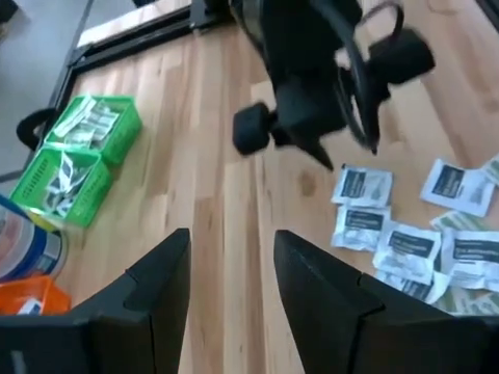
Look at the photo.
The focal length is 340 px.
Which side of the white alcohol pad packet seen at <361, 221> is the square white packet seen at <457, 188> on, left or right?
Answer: Right.
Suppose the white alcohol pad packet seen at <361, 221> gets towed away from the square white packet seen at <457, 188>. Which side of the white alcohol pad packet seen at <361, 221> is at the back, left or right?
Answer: Right.
